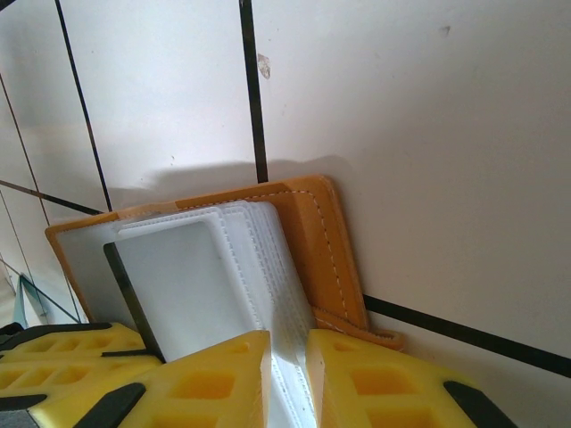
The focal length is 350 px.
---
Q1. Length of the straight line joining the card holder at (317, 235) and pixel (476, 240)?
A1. 1.3 inches

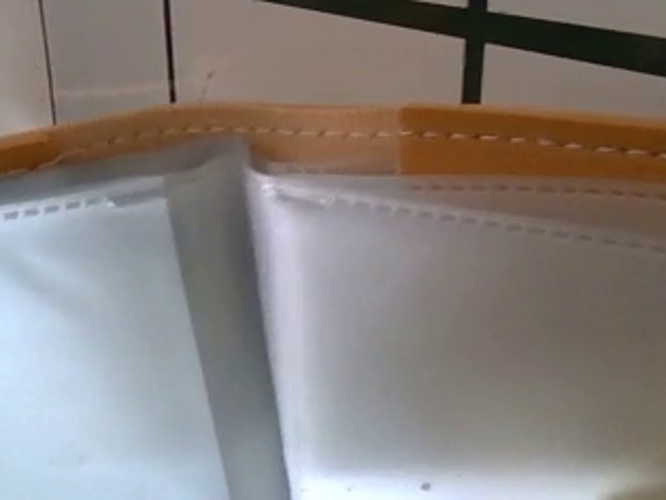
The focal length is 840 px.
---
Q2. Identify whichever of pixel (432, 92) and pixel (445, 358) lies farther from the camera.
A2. pixel (432, 92)

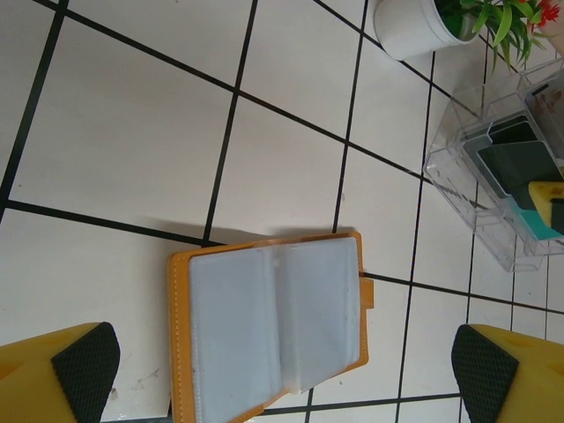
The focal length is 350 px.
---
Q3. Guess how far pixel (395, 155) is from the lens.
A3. 12.2 inches

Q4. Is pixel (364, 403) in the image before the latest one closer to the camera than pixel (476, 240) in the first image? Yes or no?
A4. no

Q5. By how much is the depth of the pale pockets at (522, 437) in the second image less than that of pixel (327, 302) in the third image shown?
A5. 6.0 inches

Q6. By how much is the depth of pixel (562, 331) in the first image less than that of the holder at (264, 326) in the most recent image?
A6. 6.2 inches

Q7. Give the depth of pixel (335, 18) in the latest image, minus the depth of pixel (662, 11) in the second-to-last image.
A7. 7.6 inches

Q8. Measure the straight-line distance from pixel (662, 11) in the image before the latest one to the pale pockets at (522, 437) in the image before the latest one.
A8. 1.8 inches

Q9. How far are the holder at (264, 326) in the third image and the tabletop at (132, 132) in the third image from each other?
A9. 5.4 inches

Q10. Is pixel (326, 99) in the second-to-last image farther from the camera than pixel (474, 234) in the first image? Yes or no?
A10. yes

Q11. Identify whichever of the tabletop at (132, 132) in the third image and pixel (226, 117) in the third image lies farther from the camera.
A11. pixel (226, 117) in the third image

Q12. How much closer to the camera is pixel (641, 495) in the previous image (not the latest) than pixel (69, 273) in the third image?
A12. 3.4 inches

